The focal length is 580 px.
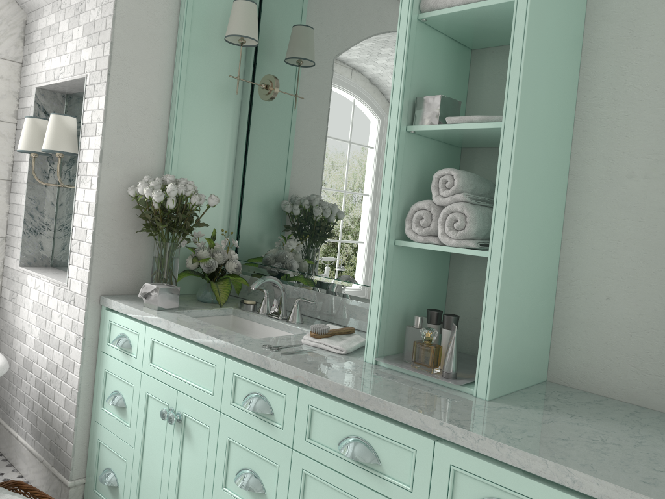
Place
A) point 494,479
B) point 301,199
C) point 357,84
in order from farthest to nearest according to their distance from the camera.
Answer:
point 301,199 → point 357,84 → point 494,479

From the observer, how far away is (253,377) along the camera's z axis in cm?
208

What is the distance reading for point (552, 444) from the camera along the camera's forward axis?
56.9 inches

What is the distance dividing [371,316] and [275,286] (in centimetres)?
80

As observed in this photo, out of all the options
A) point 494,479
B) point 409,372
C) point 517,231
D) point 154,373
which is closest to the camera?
point 494,479

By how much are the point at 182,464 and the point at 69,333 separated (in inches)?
40.9

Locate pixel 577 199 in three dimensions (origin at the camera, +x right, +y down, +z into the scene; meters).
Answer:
(0.87, -0.09, 2.05)

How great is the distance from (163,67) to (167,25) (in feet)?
0.74

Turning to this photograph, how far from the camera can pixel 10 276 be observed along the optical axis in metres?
3.59

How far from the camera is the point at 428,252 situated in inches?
89.1

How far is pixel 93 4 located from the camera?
2995mm

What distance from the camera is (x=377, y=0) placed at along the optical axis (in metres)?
2.72

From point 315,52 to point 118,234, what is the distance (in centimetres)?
138

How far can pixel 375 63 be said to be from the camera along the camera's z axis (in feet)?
8.89

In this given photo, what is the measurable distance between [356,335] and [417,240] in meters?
0.57

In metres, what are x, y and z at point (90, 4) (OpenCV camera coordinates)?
(-1.27, -1.16, 3.02)

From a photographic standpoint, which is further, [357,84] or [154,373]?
[357,84]

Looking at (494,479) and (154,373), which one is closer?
(494,479)

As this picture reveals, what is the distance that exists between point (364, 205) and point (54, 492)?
2.20 meters

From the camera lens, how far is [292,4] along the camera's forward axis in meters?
3.13

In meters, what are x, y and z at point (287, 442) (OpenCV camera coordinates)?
(-0.15, 0.73, 1.94)

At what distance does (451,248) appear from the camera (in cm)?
193

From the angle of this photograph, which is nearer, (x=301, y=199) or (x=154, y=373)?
(x=154, y=373)
